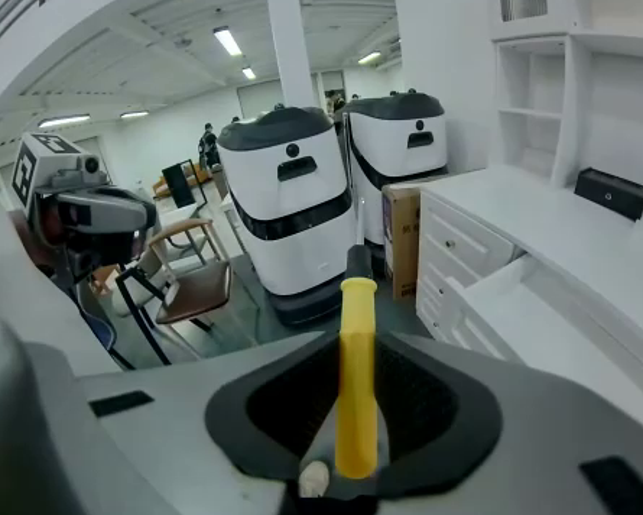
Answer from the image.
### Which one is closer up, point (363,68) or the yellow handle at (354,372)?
The yellow handle at (354,372).

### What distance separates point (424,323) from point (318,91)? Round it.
4.63 m.

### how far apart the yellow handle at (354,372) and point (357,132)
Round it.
1.16 m.

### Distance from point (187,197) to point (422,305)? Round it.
4.66 m.

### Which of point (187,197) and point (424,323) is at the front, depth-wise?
Point (424,323).

